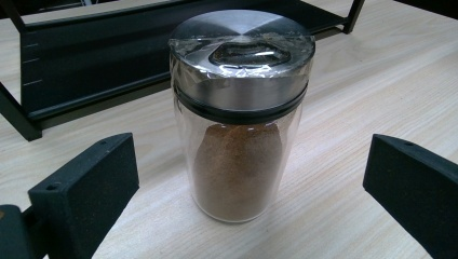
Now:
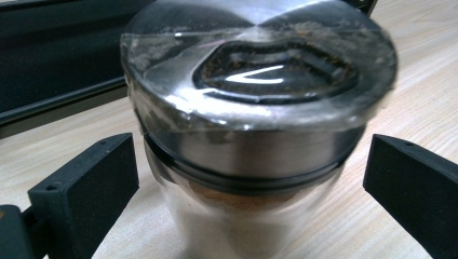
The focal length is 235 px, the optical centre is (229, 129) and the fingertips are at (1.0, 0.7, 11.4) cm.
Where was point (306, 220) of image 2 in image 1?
[290, 186]
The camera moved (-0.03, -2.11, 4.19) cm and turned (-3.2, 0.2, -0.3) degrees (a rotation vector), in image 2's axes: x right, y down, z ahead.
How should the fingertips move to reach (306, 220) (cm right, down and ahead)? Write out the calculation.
Match in image 1: (290, 186)
Lens distortion: small
Without the rotation = (290, 186) rotated by (3.2, -0.2, 0.3) degrees = (288, 173)
Parallax in y = 173 − 220 = -47 px
Pixels from centre = 173 − 129 = 44 px
Depth = (focal length × move down − pixels from centre × move ahead) ÷ parallax = (235 × (-2.11) − 44 × 4.19) ÷ (-47) = (-495.85 − 184.36) ÷ (-47) = -680.21 ÷ (-47) = 14.5 cm
Right of the camera = (x − centre x) × depth ÷ focal length = (306 − 229) × 14.5 ÷ 235 = 4.8 cm
Down from the camera = (y − centre y) × depth ÷ focal length = (220 − 129) × 14.5 ÷ 235 = 5.6 cm
From the fingertips = (right, down, depth) − fingertips = (4.8, 5.6, 14.5) − (1.0, 0.7, 11.4) = (3.8, 4.9, 3.1) cm
Would the fingertips close on that exact spot? no
